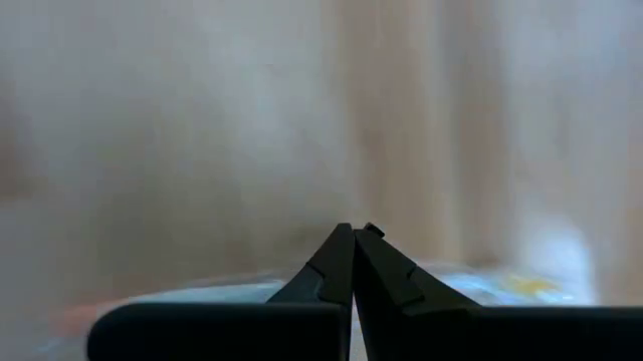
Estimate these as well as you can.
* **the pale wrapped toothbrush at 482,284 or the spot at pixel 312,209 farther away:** The pale wrapped toothbrush at 482,284.
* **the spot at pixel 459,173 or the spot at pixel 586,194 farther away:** The spot at pixel 586,194.
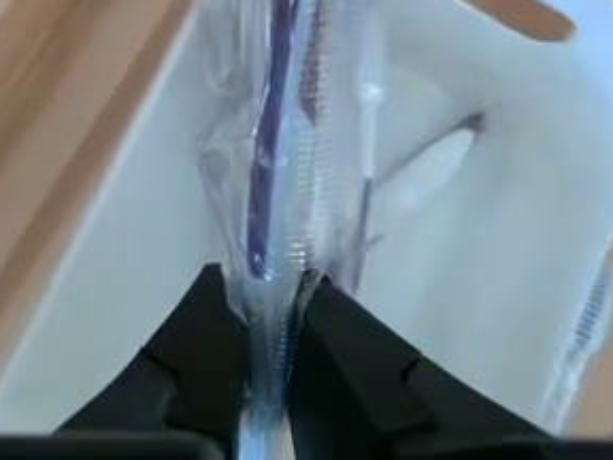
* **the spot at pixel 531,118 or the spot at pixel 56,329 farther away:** The spot at pixel 531,118.
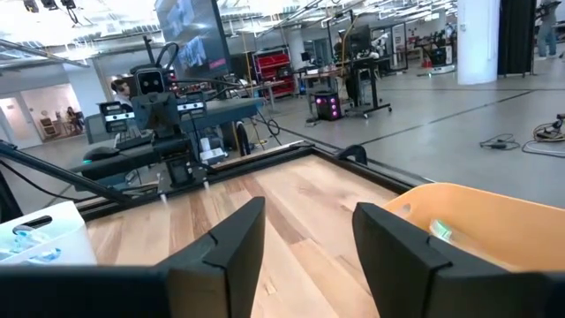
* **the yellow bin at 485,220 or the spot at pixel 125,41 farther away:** The spot at pixel 125,41.
